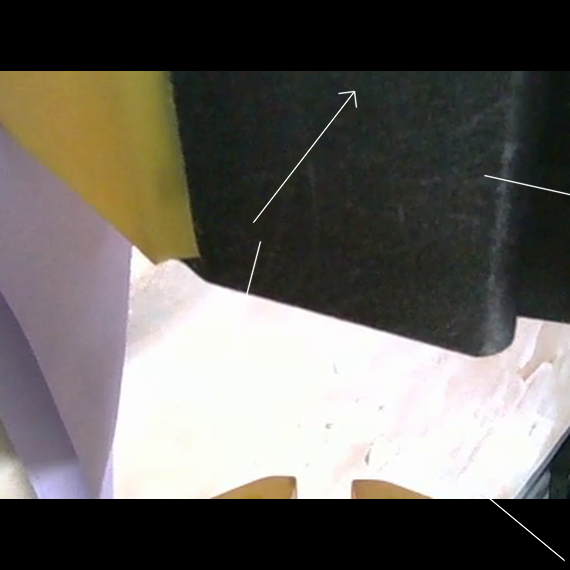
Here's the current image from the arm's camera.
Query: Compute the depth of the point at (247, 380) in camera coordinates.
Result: Measured from the camera, the point at (247, 380) is 13.5 cm away.
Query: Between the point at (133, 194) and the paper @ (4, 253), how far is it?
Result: The vector from the paper @ (4, 253) to the point at (133, 194) has a length of 3.8 cm.
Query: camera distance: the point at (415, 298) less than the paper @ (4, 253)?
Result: Yes.
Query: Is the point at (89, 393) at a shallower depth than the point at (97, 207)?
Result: No.
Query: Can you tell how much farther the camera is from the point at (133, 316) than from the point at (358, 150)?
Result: The depth of the point at (133, 316) exceeds that of the point at (358, 150) by 5.4 cm.
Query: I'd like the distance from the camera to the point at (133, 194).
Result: Along the camera's viewing axis, the point at (133, 194) is 6.3 cm out.
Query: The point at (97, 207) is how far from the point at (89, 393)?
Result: Going straight from the point at (89, 393) to the point at (97, 207) covers 4.8 cm.
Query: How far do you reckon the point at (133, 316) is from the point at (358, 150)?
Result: Between the point at (133, 316) and the point at (358, 150), the distance is 6.5 cm.
